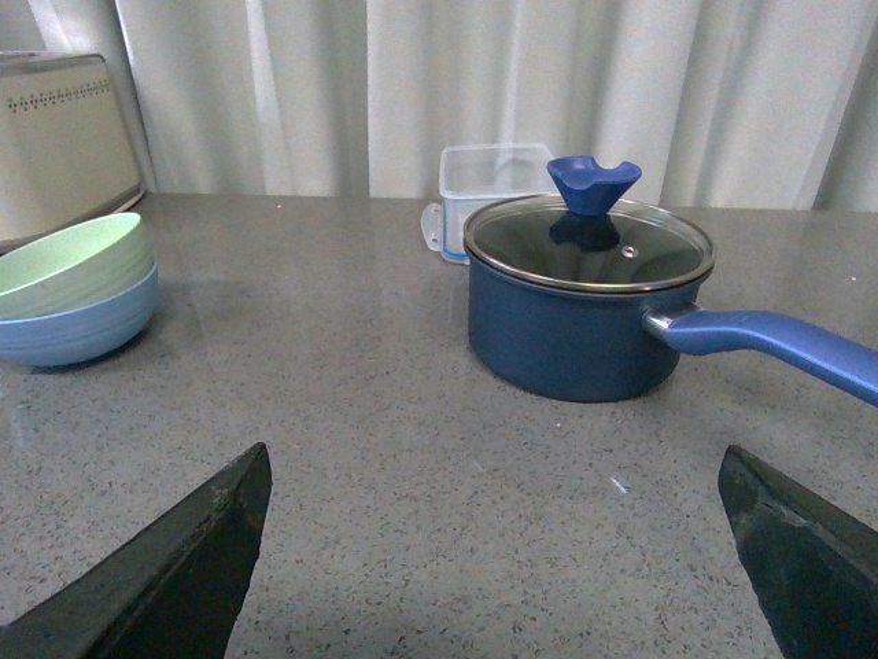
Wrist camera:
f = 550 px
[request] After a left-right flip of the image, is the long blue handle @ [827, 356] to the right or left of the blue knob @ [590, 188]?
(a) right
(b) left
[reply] b
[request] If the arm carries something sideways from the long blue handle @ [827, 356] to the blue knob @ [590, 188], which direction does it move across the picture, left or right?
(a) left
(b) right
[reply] a
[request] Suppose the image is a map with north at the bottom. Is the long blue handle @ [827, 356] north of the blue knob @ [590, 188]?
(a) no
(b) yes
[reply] b
